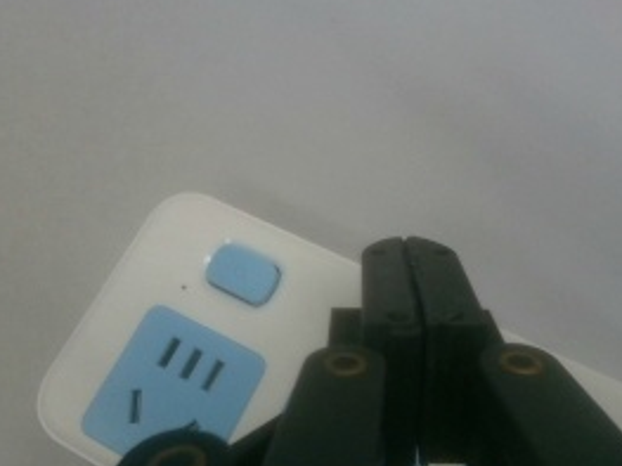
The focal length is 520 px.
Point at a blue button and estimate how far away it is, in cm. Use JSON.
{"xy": [244, 273], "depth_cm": 13.1}
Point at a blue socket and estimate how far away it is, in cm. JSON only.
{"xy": [171, 379], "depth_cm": 12.3}
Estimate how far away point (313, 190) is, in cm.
17.1
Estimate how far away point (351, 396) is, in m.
0.064
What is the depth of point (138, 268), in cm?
13.3
